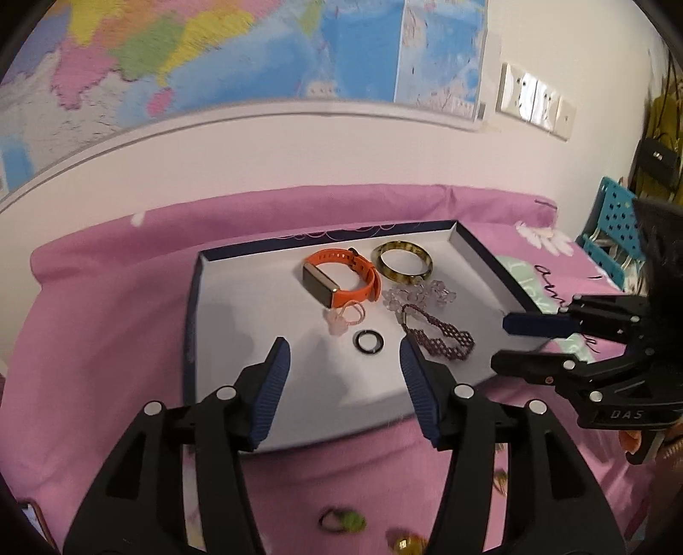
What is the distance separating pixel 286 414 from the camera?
0.153m

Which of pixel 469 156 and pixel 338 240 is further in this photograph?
pixel 469 156

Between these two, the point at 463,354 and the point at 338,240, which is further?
the point at 338,240

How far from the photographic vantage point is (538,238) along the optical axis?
1.184 ft

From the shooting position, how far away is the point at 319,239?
260 mm

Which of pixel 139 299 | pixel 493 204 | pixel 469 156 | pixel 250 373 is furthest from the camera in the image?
pixel 493 204

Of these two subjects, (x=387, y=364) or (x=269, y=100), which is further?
(x=269, y=100)

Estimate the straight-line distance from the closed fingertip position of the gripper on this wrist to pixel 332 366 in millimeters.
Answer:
62

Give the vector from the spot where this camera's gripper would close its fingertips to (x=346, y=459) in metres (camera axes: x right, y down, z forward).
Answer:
(0.002, 0.080, 0.005)

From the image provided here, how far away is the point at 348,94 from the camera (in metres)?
0.251

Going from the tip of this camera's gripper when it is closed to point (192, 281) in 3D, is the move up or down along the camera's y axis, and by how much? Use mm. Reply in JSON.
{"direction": "up", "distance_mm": 30}

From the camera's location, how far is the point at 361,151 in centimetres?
30.4

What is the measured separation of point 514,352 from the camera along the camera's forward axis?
12.4 centimetres

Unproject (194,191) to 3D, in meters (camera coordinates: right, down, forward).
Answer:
(-0.185, -0.103, 0.274)

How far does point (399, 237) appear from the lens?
289 mm

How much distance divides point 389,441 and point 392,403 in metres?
0.029

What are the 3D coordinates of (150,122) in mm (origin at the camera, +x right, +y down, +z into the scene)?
(-220, -174, 198)

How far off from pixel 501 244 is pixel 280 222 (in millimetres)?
295

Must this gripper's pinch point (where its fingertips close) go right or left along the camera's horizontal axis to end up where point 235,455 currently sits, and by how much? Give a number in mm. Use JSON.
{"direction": "left", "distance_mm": 28}

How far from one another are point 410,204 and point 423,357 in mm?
287

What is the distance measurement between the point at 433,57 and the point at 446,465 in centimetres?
41.5

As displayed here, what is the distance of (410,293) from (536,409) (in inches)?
6.87

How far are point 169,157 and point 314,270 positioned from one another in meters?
0.226

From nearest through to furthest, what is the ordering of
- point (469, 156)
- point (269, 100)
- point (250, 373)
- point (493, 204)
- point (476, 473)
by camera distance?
point (476, 473)
point (250, 373)
point (269, 100)
point (469, 156)
point (493, 204)

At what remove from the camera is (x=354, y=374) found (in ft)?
0.594

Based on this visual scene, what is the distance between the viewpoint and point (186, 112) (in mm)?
209

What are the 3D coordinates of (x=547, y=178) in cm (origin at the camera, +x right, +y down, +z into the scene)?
(43.8, -21.0, 40.9)
